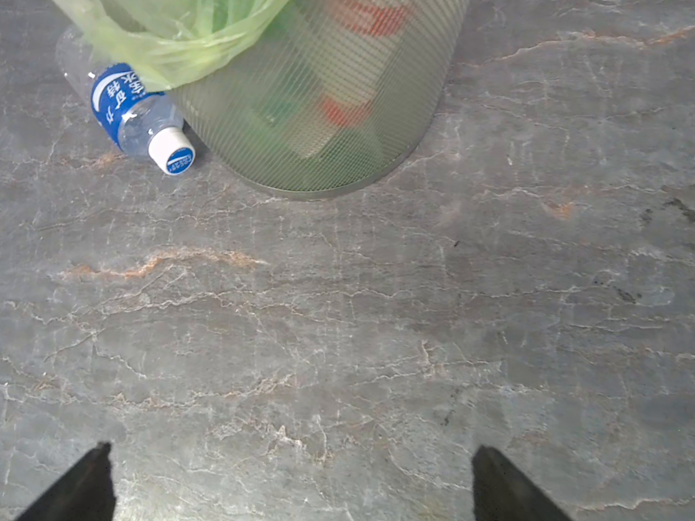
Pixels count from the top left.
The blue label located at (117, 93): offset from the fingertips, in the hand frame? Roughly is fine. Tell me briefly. 14 centimeters to the left, 4 centimeters up and 28 centimeters forward from the fingertips.
